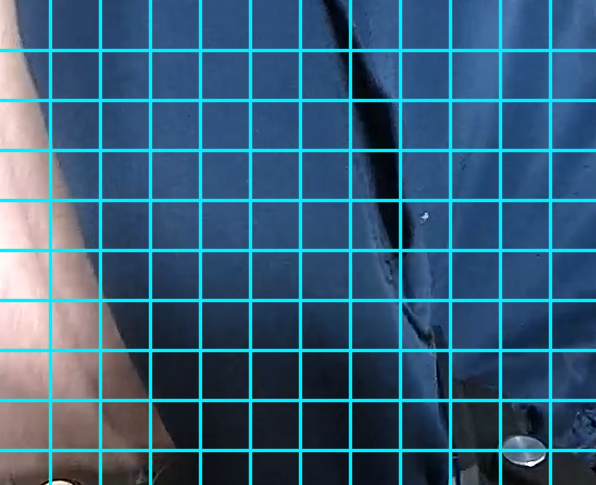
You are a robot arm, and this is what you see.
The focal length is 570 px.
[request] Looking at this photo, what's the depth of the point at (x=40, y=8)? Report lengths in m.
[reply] 0.101
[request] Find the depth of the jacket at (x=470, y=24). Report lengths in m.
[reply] 0.182
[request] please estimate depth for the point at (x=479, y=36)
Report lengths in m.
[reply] 0.183
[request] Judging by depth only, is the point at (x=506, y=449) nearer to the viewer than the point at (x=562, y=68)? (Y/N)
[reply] Y.
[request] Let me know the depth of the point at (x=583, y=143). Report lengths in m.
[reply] 0.191
